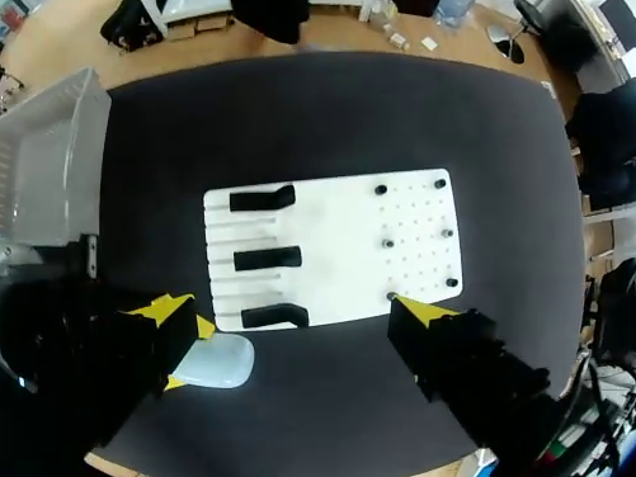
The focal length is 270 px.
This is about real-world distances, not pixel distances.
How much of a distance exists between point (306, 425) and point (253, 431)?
70 millimetres

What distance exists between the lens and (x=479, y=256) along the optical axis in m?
0.313

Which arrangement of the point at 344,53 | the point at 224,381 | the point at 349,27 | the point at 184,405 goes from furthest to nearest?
the point at 349,27, the point at 344,53, the point at 184,405, the point at 224,381

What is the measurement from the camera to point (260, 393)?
283 mm

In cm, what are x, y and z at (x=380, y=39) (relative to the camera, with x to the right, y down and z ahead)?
(35.0, -103.1, 110.4)

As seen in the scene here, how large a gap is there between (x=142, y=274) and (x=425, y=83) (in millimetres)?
459

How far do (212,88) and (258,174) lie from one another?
0.141 meters

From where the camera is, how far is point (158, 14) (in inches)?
32.61

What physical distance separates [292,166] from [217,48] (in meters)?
1.240

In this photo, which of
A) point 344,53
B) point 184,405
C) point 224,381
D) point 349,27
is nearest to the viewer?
point 224,381

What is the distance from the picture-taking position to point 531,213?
0.326 m

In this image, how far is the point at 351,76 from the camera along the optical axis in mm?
306

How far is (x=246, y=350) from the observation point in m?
0.145

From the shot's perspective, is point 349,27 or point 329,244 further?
point 349,27

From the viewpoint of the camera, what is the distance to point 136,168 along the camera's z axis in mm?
280

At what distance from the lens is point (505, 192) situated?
32.1cm

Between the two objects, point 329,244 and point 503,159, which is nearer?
point 329,244

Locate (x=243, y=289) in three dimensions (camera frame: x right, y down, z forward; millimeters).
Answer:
(-81, 57, 283)

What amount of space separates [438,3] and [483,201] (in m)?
1.563

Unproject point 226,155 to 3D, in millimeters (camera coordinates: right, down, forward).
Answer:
(-107, -96, 290)

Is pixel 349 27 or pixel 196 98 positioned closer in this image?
pixel 196 98

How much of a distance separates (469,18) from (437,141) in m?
1.860

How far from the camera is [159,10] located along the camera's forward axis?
0.816 meters
